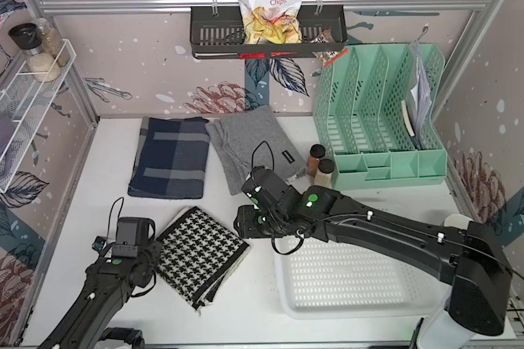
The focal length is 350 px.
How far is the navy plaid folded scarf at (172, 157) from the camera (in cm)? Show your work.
Actual size ≈ 22.8 cm
Edges: (136, 154), (207, 160)
Apparent size = sqrt((207 - 136)^2 + (160 - 154)^2) = 71 px
Distance from the camera = focal length * actual size / apparent size = 350 * 22.8 / 71 = 112.4 cm
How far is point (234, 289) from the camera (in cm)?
85.6
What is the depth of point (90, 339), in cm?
50.0
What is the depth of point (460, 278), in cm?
42.4
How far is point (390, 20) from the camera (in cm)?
103.1
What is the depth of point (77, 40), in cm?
105.9
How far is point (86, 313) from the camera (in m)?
0.512
